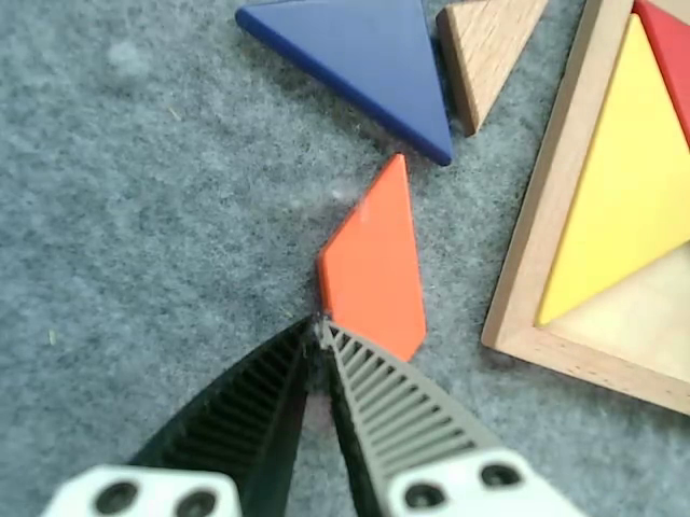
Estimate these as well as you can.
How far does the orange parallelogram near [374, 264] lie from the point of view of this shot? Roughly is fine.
~0.12 meters
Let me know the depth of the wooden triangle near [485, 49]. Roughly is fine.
~0.13 meters
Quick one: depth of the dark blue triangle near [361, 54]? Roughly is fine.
~0.12 meters
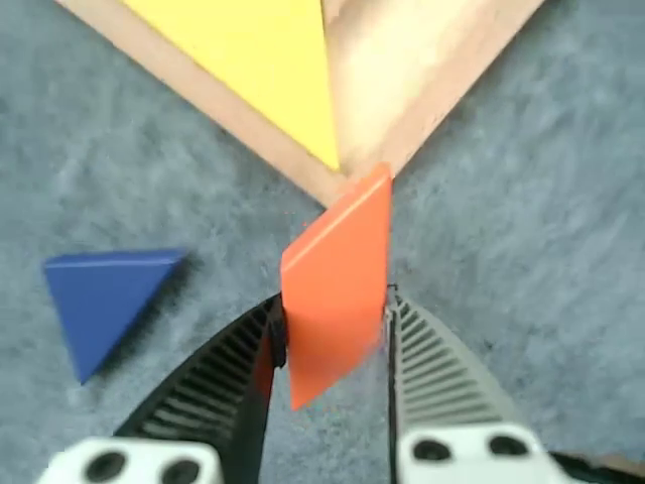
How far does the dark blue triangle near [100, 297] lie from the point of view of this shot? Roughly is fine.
~0.15 meters
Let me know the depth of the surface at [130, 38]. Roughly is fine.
~0.12 meters
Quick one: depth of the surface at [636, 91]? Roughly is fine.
~0.12 meters
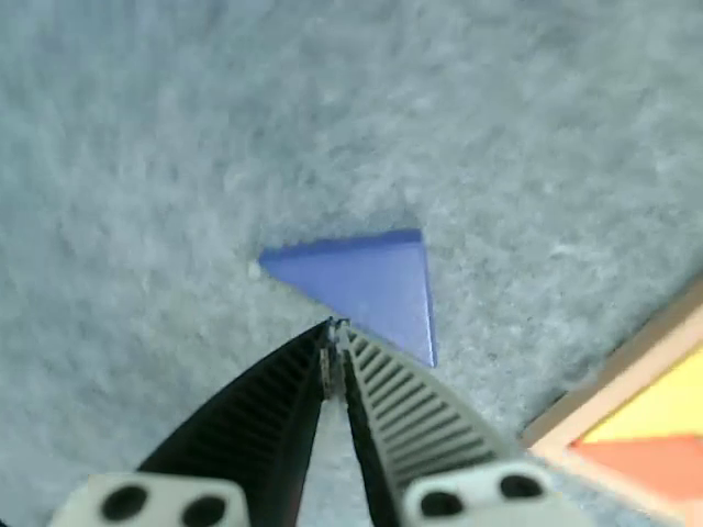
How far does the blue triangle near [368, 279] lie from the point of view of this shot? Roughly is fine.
~0.14 meters
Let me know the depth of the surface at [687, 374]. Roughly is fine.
~0.15 meters
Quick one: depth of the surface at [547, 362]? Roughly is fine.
~0.16 meters
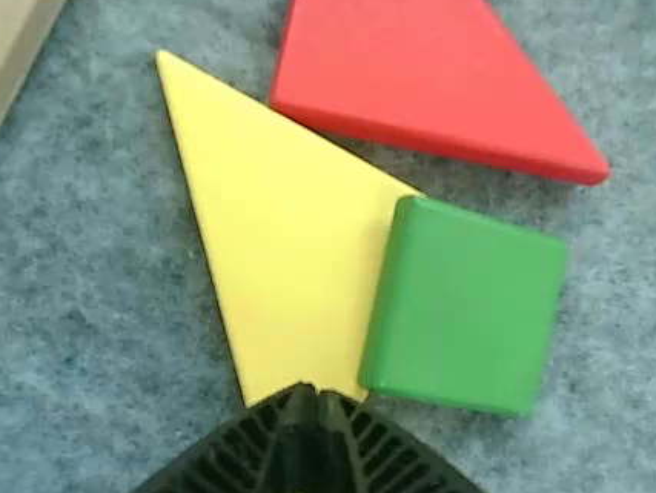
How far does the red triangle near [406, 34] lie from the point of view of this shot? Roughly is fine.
~0.14 meters
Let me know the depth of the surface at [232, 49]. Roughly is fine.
~0.14 meters
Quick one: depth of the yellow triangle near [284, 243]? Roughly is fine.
~0.13 meters
